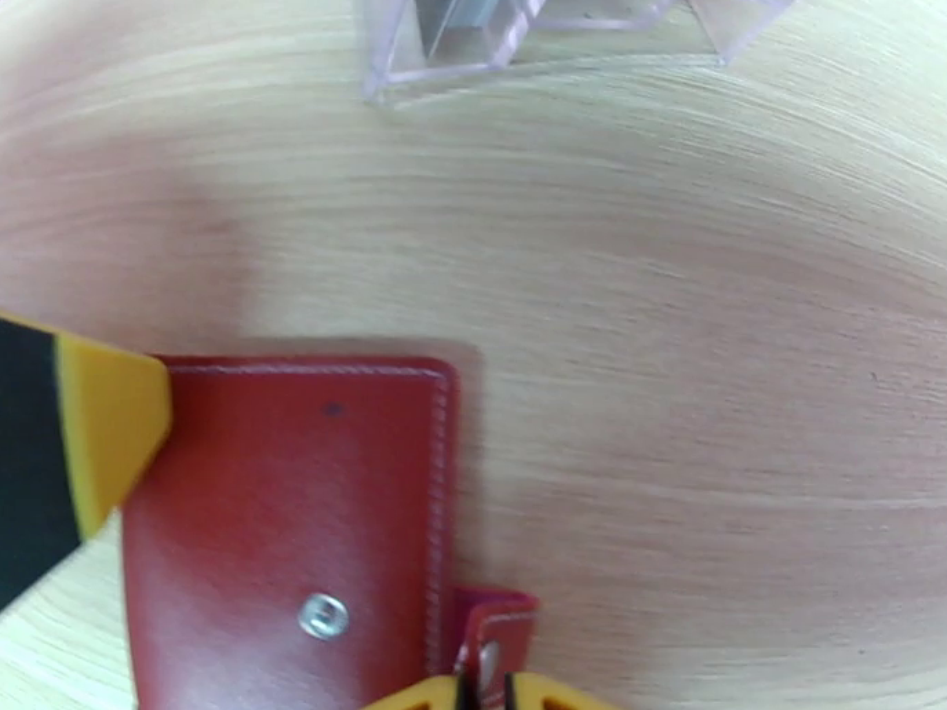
The approach depth from the fingertips to the red card holder at [290, 516] is about 3.3 cm.
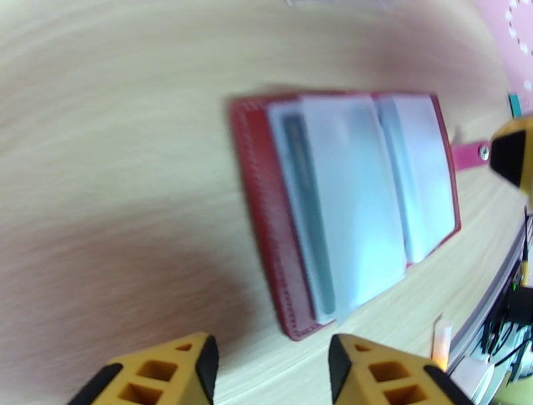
The approach depth from the fingertips to the red cover at [248, 112] is about 5.0 cm.
